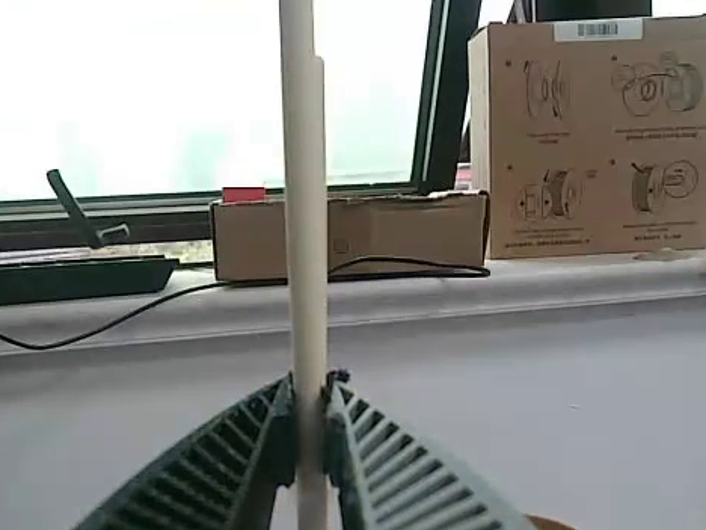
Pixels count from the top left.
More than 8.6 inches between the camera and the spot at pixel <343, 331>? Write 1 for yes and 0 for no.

1

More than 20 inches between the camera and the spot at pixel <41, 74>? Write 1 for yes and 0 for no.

1

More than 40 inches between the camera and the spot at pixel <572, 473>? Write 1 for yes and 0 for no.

0

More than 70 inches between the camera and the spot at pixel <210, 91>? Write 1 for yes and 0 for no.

0

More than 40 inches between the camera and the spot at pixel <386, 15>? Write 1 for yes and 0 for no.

0

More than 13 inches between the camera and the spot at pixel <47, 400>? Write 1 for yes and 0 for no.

1

